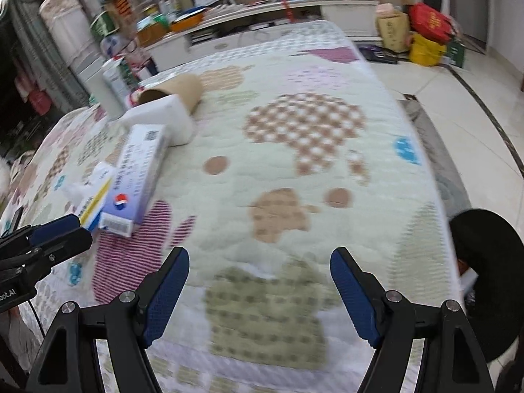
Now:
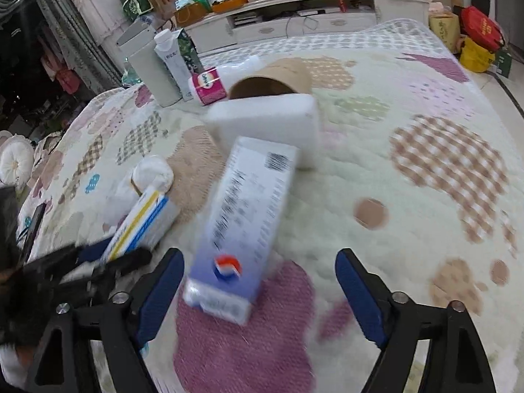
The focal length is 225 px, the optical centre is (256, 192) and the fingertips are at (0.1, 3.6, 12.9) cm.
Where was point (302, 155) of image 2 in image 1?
[171, 132]
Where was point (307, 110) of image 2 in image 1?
[169, 103]
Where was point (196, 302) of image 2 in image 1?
[105, 228]
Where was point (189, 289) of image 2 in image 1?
[102, 219]
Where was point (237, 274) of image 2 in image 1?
[125, 205]
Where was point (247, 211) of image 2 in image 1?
[133, 167]
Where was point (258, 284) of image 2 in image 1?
[137, 209]
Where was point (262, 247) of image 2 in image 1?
[139, 186]
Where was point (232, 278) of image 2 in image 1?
[123, 208]
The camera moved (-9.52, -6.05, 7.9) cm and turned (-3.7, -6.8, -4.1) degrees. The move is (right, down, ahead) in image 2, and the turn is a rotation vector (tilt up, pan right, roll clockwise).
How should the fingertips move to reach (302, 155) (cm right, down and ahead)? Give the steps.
In image 1: (171, 132)
Lens distortion: small
Corrected for the turn = (171, 132) rotated by (3.7, 6.8, 4.1) degrees = (204, 114)
Shift in x = 204 - 302 = -98 px
Pixels from centre = 204 - 256 = -52 px
Depth = (focal length · move right - pixels from centre · move ahead) / shift = (225 · (-9.52) - (-52) · 7.9) / (-98) = (-2142 - (-410.8)) / (-98) = -1731.2 / (-98) = 17.7 cm
Right of the camera = (x - centre x) · depth / focal length = (302 - 256) · 17.7 / 225 = 3.6 cm
Down from the camera = (y - centre y) · depth / focal length = (155 - 192) · 17.7 / 225 = -2.9 cm
Offset = (right, down, depth) - fingertips = (3.6, -2.9, 17.7) - (0.1, 3.6, 12.9) = (3.5, -6.5, 4.8) cm
Between the fingers? no
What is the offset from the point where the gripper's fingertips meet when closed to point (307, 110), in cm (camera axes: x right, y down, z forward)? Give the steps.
In image 1: (169, 103)
Lens distortion: too large to triangulate
Depth by eye ≈ 13.9 cm
Right of the camera ≈ 3.4 cm
Down from the camera ≈ -5.4 cm
Offset = (right, down, depth) - fingertips = (3.4, -5.4, 13.9) - (0.1, 3.6, 12.9) = (3.3, -9.0, 1.0) cm
Between the fingers? no
